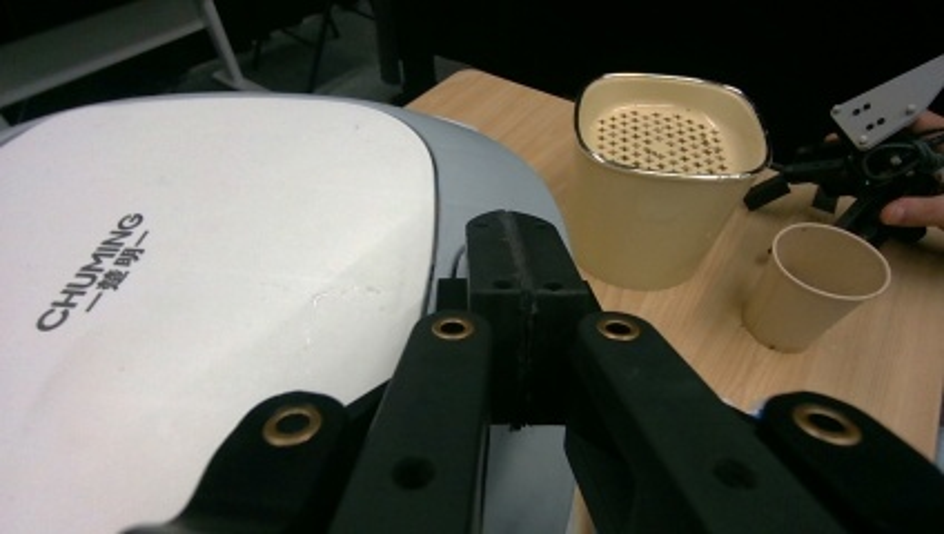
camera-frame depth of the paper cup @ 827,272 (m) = 0.37
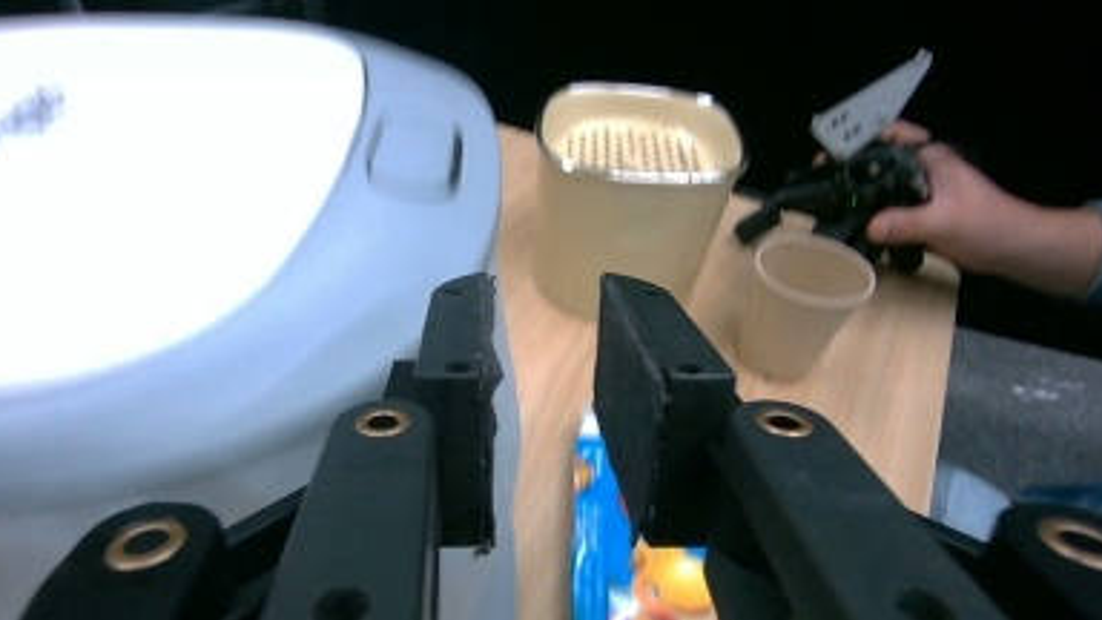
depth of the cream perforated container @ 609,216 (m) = 0.41
